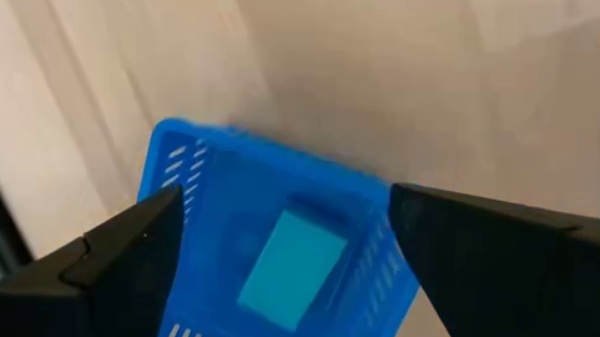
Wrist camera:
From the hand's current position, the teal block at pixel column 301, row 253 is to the right.
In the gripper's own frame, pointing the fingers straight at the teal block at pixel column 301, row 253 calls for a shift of 0.01 m right and 0.07 m down.
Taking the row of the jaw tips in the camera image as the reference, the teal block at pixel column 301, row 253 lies below it.
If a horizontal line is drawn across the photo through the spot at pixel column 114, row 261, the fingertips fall above it.
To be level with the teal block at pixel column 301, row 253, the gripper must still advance 0.07 m.
